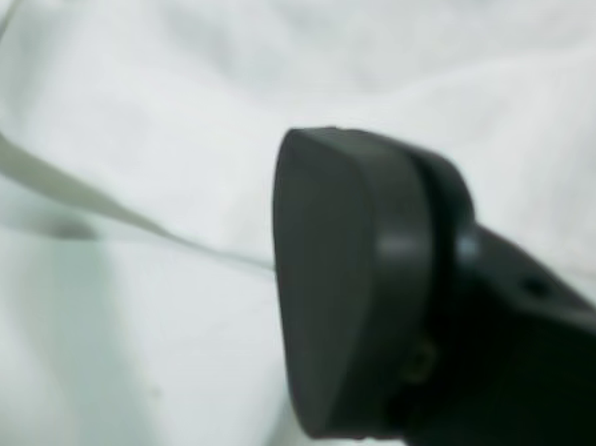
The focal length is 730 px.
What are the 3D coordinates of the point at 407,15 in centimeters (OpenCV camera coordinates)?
(2.8, -5.6, 21.0)

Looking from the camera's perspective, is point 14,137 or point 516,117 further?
point 516,117

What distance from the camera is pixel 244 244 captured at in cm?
18.3

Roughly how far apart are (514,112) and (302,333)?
0.432ft

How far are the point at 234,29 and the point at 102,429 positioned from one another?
105 mm

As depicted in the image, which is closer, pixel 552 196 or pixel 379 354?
pixel 379 354

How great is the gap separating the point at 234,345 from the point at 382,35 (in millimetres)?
95

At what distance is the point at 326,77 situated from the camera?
20.7 cm

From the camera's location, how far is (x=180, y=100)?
7.44 inches

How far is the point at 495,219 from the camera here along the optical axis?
201 mm

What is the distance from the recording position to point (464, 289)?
8.5cm

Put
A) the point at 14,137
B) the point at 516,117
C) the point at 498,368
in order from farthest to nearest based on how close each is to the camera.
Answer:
the point at 516,117 → the point at 14,137 → the point at 498,368

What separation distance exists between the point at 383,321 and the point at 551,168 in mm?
136

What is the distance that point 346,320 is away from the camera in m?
0.089

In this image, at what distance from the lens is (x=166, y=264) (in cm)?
18.2

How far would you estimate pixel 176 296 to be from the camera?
0.178 meters

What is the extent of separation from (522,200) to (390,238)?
129 millimetres

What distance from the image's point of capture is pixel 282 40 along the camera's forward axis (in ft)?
0.651

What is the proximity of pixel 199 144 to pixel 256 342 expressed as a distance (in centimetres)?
5.4

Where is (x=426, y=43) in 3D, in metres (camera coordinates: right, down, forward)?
(0.033, -0.050, 0.215)

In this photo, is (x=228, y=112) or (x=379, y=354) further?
(x=228, y=112)

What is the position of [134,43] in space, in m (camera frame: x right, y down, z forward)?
(-0.040, -0.045, 0.175)

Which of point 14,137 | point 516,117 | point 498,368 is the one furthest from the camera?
point 516,117
